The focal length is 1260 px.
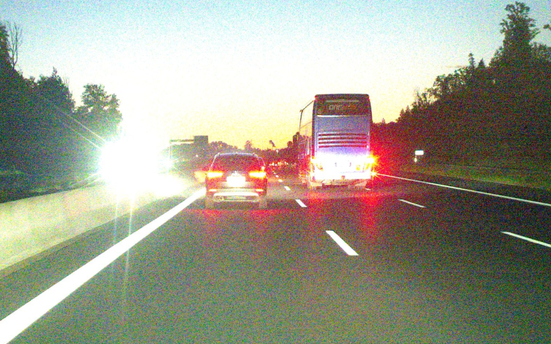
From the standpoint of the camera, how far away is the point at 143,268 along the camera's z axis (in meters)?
16.5

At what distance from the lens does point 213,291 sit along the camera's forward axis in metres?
13.9

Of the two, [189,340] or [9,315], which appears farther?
[9,315]

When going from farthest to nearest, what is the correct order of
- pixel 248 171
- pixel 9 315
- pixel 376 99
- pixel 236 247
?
pixel 376 99, pixel 248 171, pixel 236 247, pixel 9 315

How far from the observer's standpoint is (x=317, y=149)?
56754 mm

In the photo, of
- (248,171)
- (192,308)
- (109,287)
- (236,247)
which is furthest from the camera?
(248,171)

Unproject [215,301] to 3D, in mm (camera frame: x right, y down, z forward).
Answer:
(-613, 1315, 12847)

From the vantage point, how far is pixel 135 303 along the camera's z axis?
491 inches

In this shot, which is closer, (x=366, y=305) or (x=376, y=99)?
(x=366, y=305)

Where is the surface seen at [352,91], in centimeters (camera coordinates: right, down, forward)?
(310, -323, 5100)

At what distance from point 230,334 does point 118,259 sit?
7.50 metres

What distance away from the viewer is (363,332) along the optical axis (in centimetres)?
1077

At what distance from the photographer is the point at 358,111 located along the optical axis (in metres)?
50.9

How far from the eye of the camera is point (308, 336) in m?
10.6

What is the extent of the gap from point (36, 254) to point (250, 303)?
241 inches

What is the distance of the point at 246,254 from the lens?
62.1ft

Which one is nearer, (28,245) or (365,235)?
(28,245)

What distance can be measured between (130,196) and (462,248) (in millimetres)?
13808

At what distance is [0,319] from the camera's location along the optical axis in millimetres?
11351

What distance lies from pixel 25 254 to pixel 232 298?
505 cm

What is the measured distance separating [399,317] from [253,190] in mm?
21974

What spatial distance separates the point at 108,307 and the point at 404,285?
153 inches

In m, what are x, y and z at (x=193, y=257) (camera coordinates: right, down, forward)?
(-1.19, 1.24, 18.26)
